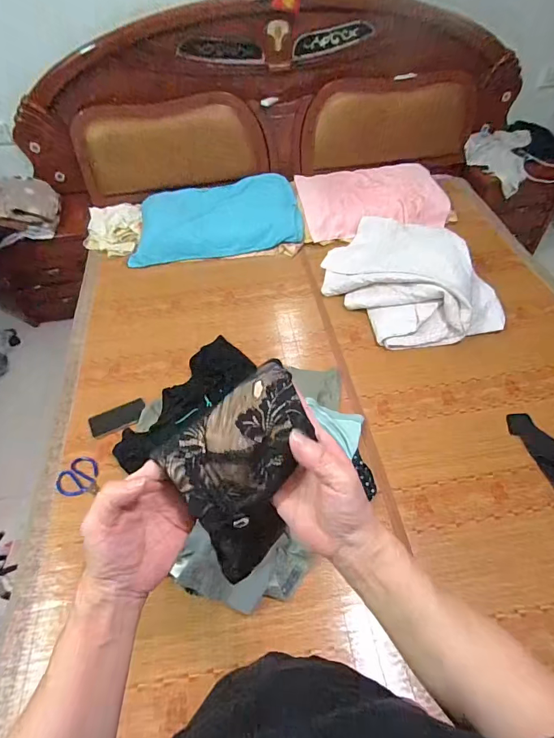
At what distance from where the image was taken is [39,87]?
159.1 centimetres

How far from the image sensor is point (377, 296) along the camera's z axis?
135.6 cm

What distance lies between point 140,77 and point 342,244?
3.584 feet

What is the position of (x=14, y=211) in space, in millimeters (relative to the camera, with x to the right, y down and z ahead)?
(-1031, -618, 1565)

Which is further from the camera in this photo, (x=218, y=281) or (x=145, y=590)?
(x=218, y=281)

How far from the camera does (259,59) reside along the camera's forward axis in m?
1.60

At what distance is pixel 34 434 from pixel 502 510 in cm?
196.1

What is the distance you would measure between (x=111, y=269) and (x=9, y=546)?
40.93 inches

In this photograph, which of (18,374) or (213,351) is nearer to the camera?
(213,351)

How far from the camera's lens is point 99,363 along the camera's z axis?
1.28m

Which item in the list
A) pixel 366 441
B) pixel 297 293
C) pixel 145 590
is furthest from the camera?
pixel 297 293

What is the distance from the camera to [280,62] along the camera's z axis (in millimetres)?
1577

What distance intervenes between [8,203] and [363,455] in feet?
5.44

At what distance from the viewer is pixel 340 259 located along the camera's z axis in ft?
5.00

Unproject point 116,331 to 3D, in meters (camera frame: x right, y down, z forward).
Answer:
(-0.549, -0.129, 1.366)

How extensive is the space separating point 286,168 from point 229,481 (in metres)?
1.75

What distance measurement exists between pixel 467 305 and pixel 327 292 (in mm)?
467

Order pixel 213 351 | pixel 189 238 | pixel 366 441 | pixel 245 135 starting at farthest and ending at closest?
pixel 245 135
pixel 189 238
pixel 213 351
pixel 366 441

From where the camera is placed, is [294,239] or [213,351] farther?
[294,239]

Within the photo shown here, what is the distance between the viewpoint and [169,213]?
5.325 feet

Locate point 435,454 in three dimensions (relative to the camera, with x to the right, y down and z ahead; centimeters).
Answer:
(42.9, 23.3, 108.2)

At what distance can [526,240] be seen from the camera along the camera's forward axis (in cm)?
189.5

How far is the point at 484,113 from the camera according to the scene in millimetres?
1737
